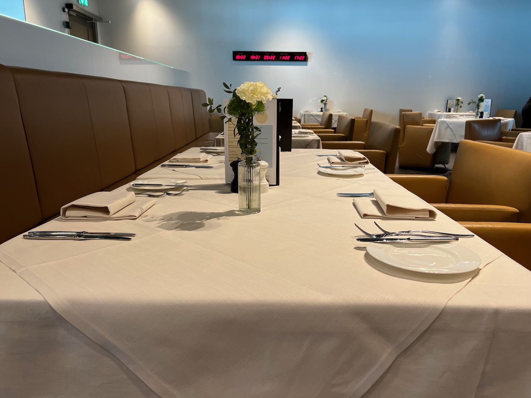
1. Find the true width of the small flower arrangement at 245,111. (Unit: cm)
roughly 14.1cm
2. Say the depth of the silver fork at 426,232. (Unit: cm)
I'd estimate 82.5cm.
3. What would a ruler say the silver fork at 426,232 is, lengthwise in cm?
My estimate is 20.4cm.
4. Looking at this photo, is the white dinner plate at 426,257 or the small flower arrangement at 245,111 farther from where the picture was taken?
The small flower arrangement, by depth.
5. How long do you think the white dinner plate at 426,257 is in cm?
17.5cm.
